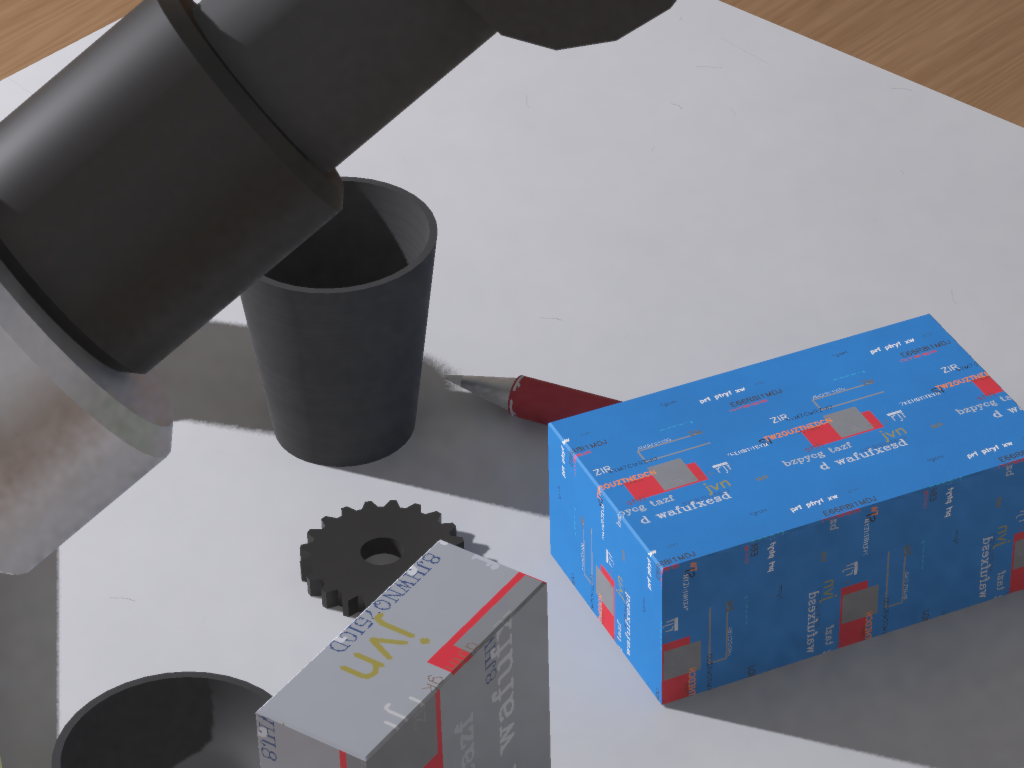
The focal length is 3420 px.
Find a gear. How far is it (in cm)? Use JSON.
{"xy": [362, 539], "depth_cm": 127.1}
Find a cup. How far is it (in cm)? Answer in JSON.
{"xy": [348, 336], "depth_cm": 127.3}
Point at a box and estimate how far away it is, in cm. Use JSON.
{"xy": [791, 505], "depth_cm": 119.4}
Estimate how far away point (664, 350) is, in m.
1.377
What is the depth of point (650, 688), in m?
1.210
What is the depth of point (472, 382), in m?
1.344
